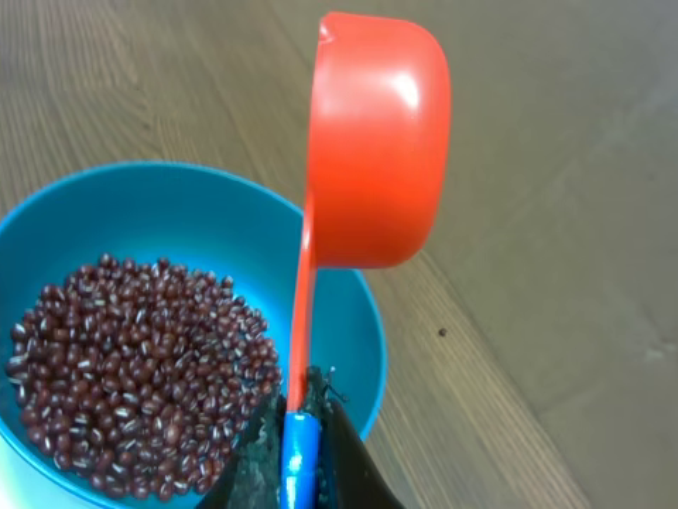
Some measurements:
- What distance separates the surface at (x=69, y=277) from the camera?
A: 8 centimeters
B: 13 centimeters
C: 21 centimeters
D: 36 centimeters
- C
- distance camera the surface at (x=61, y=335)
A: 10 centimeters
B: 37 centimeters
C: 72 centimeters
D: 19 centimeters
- D
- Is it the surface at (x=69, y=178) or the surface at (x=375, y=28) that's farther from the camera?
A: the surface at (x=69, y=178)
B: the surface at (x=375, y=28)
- A
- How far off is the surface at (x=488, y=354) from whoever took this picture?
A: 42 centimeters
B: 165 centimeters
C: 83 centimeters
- A
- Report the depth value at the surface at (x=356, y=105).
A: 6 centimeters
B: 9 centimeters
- B
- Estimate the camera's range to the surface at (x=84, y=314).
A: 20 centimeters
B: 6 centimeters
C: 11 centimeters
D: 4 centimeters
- A
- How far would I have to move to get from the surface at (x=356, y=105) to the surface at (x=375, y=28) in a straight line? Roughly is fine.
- 2 centimeters
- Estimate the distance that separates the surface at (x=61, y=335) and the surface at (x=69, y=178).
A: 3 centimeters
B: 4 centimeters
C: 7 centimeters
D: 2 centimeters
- C
